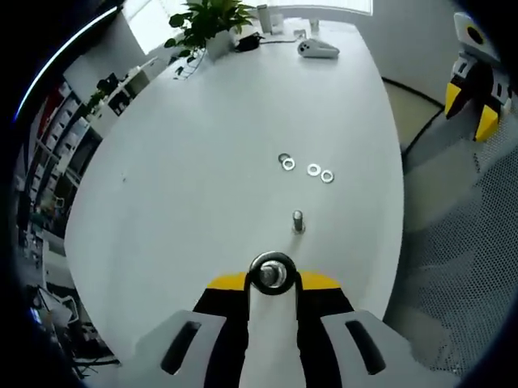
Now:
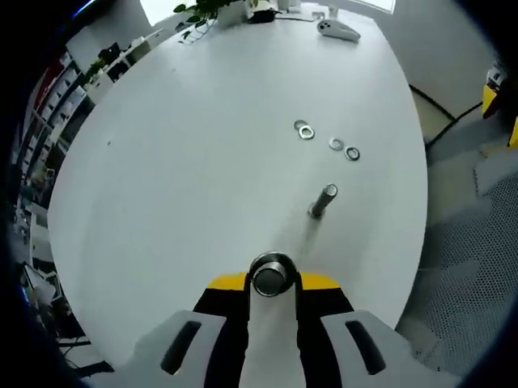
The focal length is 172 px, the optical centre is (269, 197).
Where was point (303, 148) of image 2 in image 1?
[286, 178]
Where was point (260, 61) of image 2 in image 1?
[248, 93]
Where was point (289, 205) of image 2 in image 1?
[276, 226]
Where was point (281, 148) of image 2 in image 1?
[268, 179]
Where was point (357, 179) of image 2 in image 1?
[332, 198]
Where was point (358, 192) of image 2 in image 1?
[333, 210]
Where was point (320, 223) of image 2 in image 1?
[302, 237]
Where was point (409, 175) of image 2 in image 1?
[384, 187]
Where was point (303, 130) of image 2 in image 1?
[286, 163]
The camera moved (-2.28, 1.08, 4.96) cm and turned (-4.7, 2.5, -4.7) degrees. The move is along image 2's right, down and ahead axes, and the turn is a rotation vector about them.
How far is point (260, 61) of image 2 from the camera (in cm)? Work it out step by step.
Same point in image 1: (248, 93)
Lens distortion: too large to triangulate
Depth by eye ~ 27.3 cm
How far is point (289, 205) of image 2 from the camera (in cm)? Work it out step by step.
Same point in image 1: (276, 226)
Lens distortion: small
Corrected for the turn = (276, 226) rotated by (4.7, -2.5, 4.7) degrees = (267, 212)
Parallax in x = 267 - 289 = -22 px
Pixels from centre = 267 - 269 = -2 px
Depth = (focal length * move right - pixels from centre * move ahead) / parallax = (172 * (-2.28) - (-2) * 4.96) / (-22) = (-392.16 - (-9.92)) / (-22) = -382.24 / (-22) = 17.4 cm
